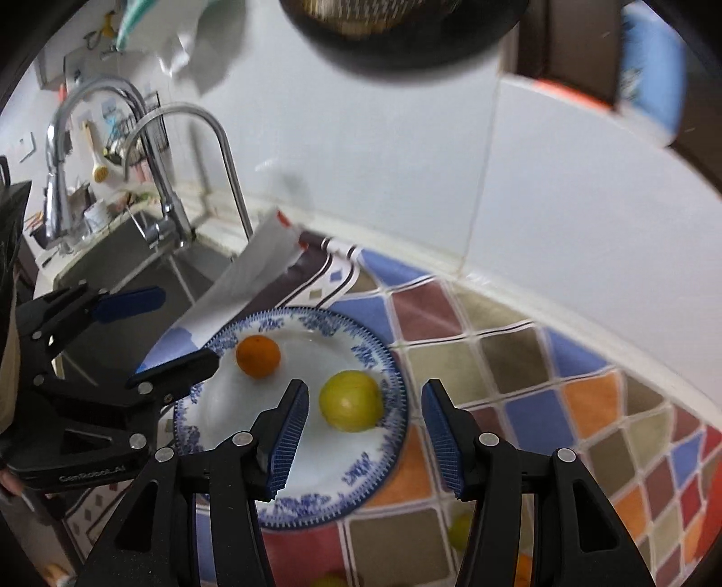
Q1. Let's figure out how wide the yellow fruit near <351, 399> is.
A1. 0.049 metres

Q2. Tell me the distance between the camera and the plate near <384, 361>.
A2. 0.252 metres

Q3. Estimate how far the plate near <384, 361> lies from the yellow fruit near <351, 399> in the physical scene.
A3. 0.068 metres

